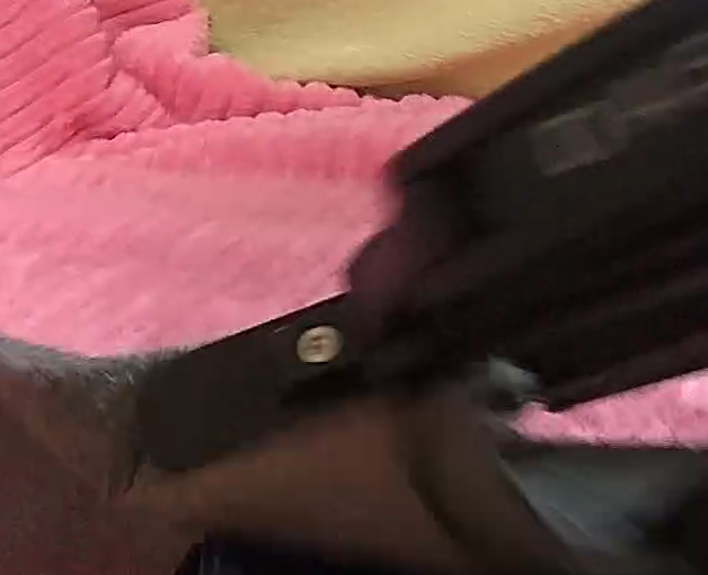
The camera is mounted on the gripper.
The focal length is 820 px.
Q1. What's the z-distance of the spot at pixel (128, 113) from the camera?
Options: 9.3 in | 19.8 in | 4.3 in
A1. 19.8 in

Q2. am i right that the spot at pixel (336, 169) is further from camera than the spot at pixel (553, 193)
Options: No | Yes
A2. Yes

Q3. Camera-to-spot at pixel (578, 221) range?
Options: 3.0 in | 1.6 in
A3. 3.0 in

Q4. What's the distance to the spot at pixel (150, 68) from the camera position?
Options: 40.5 in | 28.2 in | 13.7 in | 19.6 in
A4. 19.6 in

